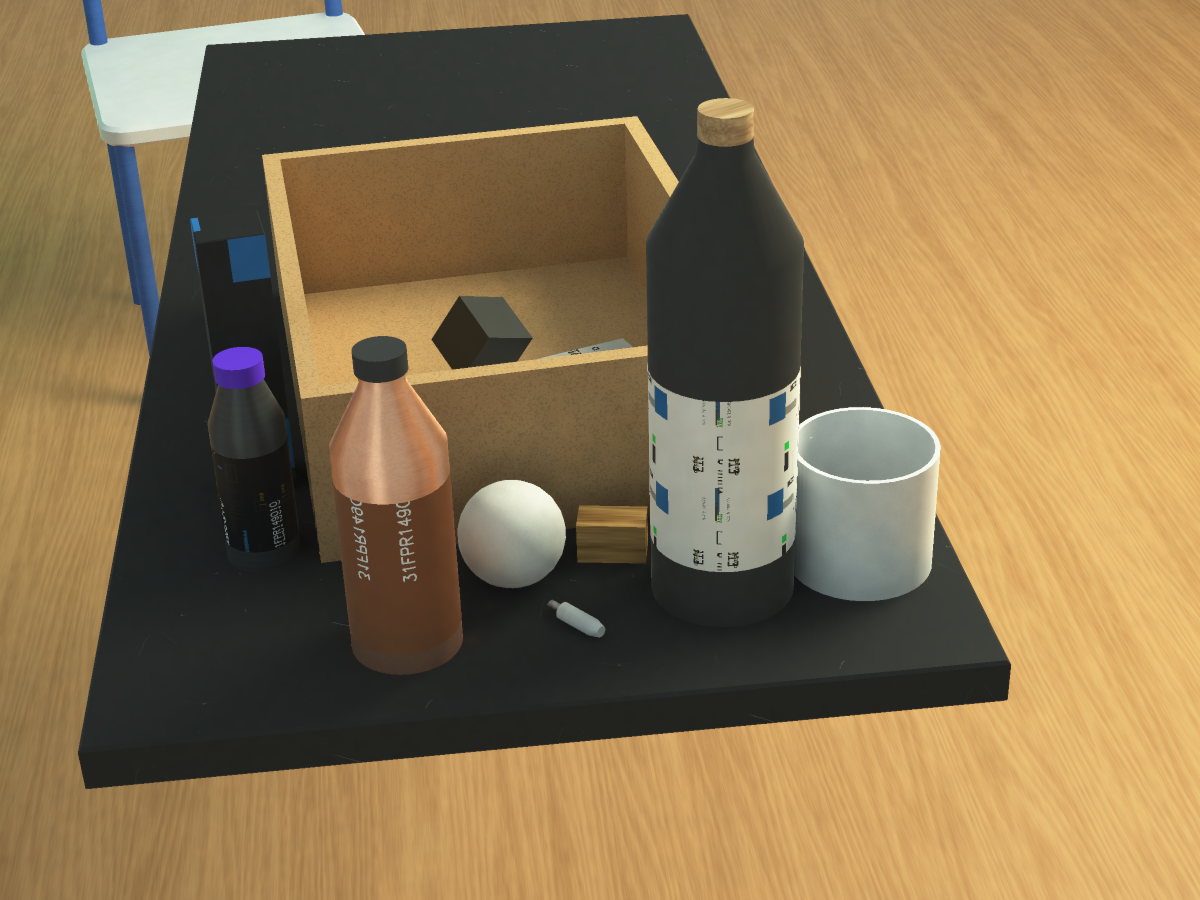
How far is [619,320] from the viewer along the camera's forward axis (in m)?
1.492

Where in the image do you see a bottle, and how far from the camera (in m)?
[252, 465], 1.173 m

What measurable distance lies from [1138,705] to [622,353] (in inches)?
51.43

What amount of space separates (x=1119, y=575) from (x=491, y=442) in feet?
4.990

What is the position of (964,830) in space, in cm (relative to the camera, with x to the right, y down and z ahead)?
(40.0, 41.8, 210.5)

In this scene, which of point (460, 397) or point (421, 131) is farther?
point (421, 131)

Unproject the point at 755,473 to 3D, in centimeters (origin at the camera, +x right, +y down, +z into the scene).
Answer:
(8.9, 1.3, 109.7)

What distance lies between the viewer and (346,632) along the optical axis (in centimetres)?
115.5

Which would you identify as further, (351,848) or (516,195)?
(351,848)

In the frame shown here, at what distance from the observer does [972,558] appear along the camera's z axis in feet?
8.388

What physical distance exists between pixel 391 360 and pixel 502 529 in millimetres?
159

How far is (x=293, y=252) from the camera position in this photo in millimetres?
1338

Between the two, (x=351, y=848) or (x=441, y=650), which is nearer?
(x=441, y=650)

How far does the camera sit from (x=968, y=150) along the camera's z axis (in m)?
3.770

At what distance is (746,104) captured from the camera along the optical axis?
3.382 ft

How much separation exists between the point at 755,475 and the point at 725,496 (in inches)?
0.83

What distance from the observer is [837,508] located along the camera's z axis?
1.139 meters

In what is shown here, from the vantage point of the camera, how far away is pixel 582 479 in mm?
1229
